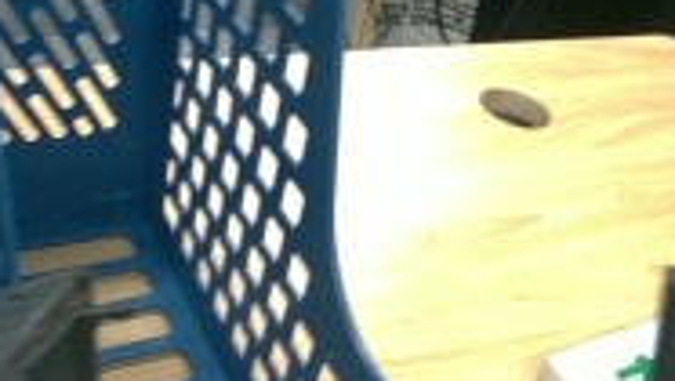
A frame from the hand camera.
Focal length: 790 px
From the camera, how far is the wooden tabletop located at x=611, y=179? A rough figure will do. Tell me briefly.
The z-distance from the camera to the wooden tabletop located at x=611, y=179 is 49 cm.
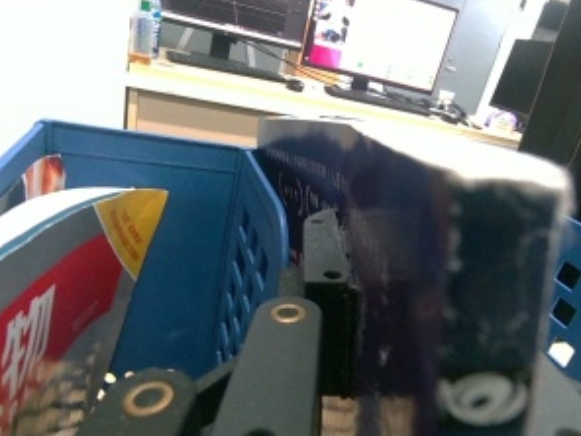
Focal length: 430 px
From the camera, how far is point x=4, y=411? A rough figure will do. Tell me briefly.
The z-distance from the camera to point x=4, y=411 is 12 cm.
